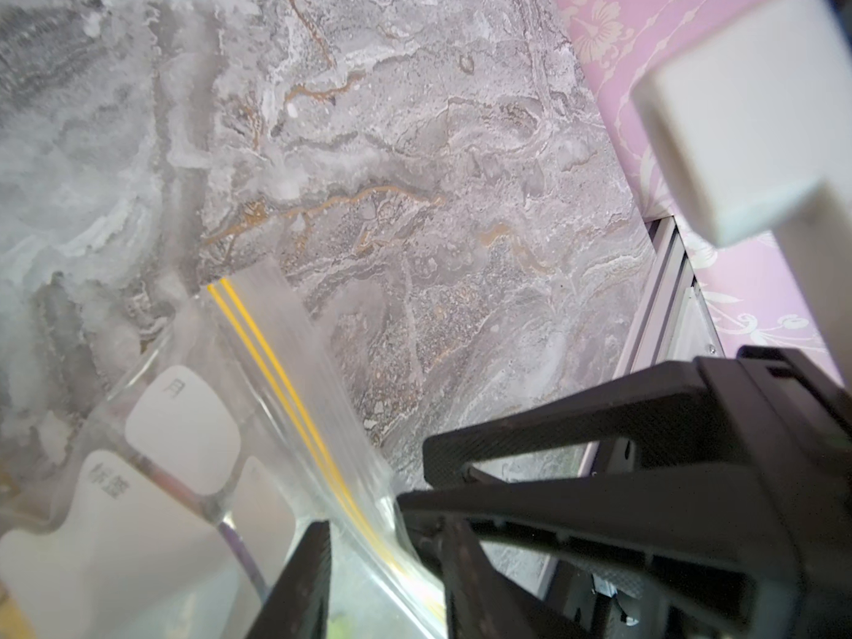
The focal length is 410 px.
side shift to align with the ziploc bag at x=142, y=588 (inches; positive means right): -1.9
